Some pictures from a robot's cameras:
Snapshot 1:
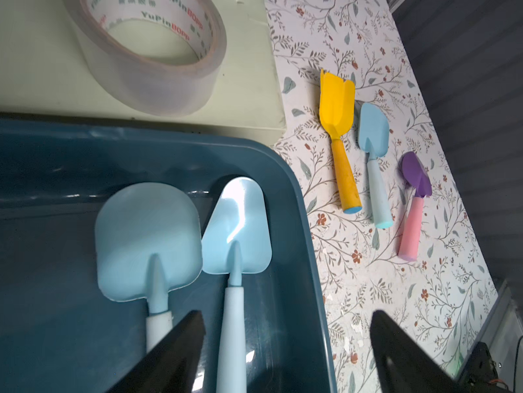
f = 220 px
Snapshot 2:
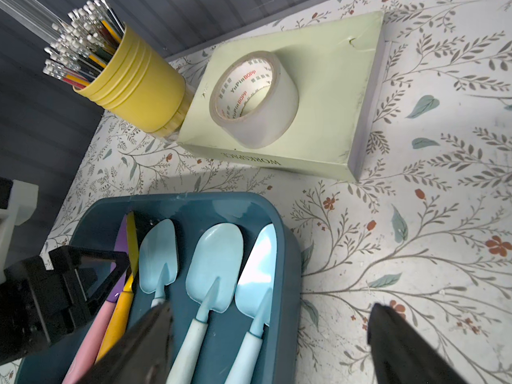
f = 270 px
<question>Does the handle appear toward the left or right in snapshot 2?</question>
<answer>left</answer>
